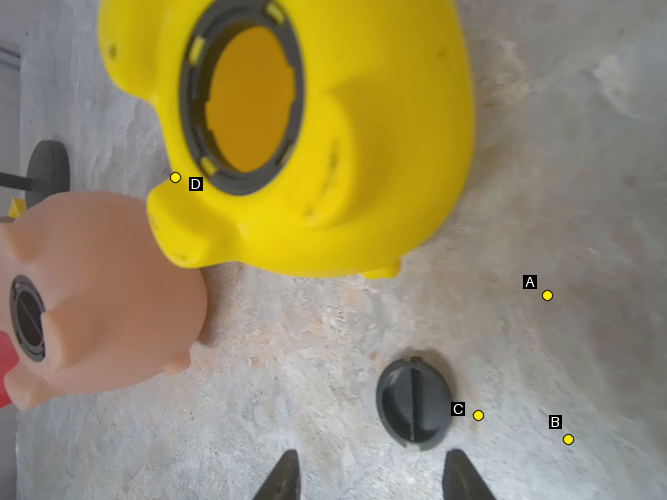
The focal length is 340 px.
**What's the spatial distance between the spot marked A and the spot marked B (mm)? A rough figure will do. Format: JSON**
{"estimate_mm": 50}

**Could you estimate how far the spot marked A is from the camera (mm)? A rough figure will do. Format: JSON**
{"estimate_mm": 123}

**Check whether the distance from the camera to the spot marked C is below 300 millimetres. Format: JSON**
{"estimate": true}

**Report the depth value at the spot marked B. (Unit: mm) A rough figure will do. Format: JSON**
{"estimate_mm": 115}

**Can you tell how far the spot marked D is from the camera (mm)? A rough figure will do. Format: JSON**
{"estimate_mm": 113}

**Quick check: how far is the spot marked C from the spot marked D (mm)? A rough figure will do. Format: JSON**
{"estimate_mm": 140}

